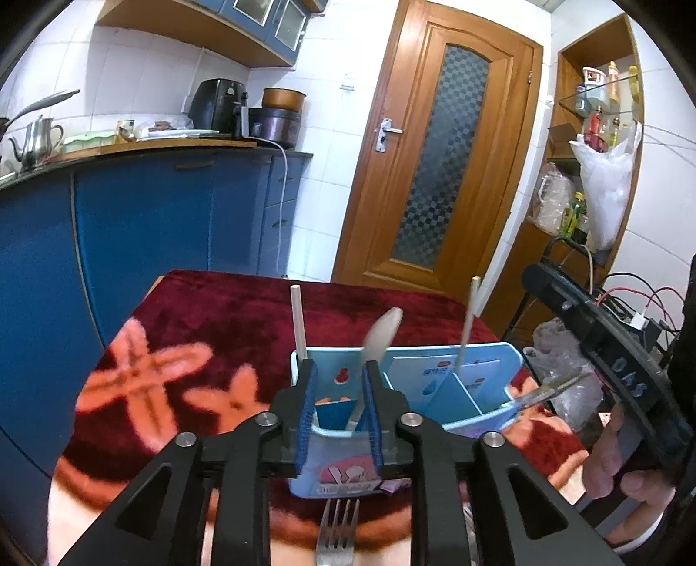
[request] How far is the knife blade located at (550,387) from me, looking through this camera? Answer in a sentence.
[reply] That's 6.6 in.
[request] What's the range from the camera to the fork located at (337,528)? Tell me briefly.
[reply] Depth: 5.4 in.
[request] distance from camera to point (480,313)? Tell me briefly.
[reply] Roughly 55.5 in from the viewpoint.
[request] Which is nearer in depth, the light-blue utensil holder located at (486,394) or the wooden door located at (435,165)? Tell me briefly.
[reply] The light-blue utensil holder.
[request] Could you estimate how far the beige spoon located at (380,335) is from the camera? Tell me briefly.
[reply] 6.0 in.
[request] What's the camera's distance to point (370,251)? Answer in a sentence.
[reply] The depth is 56.0 in.
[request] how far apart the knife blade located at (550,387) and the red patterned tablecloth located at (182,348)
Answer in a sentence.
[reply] It's about 14.0 in.
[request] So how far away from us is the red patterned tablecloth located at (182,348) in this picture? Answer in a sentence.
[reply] It's 9.8 in away.
